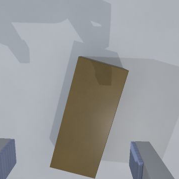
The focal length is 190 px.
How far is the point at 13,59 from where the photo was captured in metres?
0.207

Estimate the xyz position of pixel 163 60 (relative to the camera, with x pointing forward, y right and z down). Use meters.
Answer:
(0.203, 0.081, -0.031)

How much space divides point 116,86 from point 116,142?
8.3 centimetres

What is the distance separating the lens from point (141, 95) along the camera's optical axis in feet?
0.692

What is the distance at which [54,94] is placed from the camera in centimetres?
21.3

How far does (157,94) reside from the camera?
0.210 meters

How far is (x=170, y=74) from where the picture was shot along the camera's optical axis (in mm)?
206

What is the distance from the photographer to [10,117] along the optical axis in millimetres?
220

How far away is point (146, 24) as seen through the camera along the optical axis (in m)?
0.197

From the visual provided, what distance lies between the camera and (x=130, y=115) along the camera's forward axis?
8.48 inches

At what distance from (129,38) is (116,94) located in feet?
0.217

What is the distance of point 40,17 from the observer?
198 millimetres

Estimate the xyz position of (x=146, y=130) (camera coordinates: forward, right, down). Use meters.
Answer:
(0.219, 0.067, 0.049)

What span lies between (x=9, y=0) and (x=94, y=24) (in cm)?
9.1

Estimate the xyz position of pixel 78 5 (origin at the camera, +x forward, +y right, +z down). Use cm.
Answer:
(19.5, -1.1, -8.7)
